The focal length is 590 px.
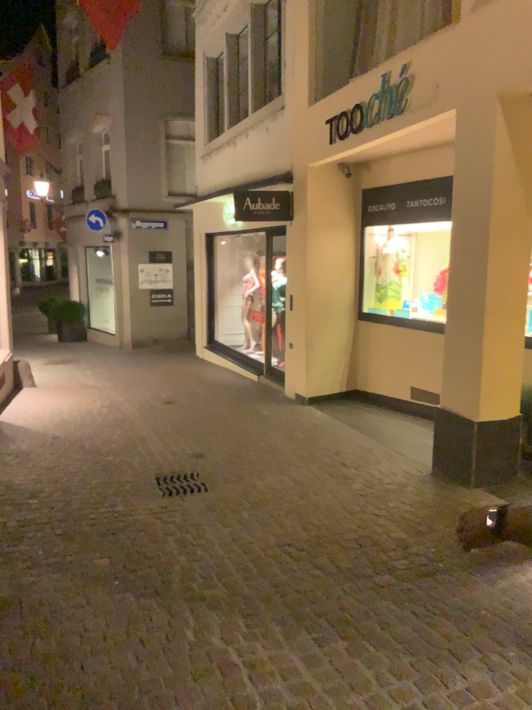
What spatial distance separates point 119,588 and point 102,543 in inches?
22.5

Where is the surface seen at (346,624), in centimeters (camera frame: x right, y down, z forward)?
(37, 125, 269)

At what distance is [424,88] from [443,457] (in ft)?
9.19

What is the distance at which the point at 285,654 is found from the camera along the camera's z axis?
2486 millimetres

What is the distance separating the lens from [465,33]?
4117 mm

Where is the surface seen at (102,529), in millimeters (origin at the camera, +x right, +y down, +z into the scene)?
(-1015, 1140, 3719)

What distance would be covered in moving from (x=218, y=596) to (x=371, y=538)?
1.06 m

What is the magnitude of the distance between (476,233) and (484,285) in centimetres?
37

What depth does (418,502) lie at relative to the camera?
13.4ft

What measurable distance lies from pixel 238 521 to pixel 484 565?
151 centimetres

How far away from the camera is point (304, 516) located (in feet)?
12.8

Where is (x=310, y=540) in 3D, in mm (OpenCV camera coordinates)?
(270, 1149, 3533)

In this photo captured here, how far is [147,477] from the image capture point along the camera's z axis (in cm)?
473

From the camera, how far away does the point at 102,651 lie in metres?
2.48

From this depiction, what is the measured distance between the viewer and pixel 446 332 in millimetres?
4496

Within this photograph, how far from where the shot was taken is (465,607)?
278cm

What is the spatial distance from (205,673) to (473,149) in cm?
358

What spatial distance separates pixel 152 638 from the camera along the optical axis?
2582 mm
